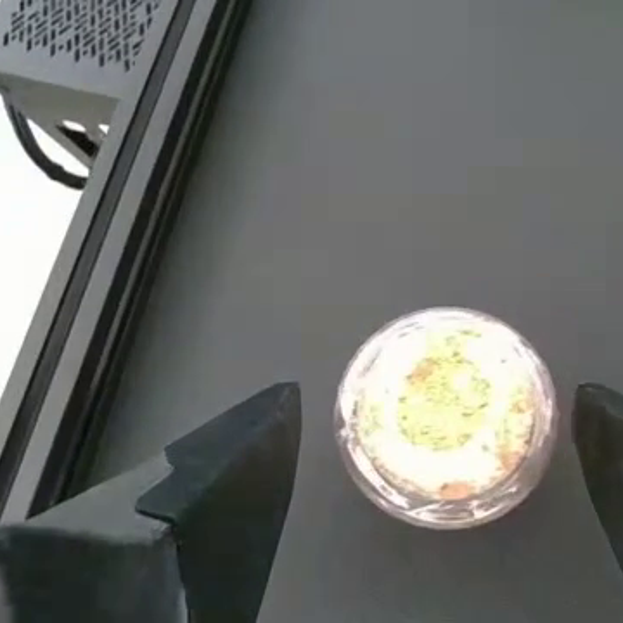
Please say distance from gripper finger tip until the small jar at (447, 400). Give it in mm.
My estimate: 15 millimeters.

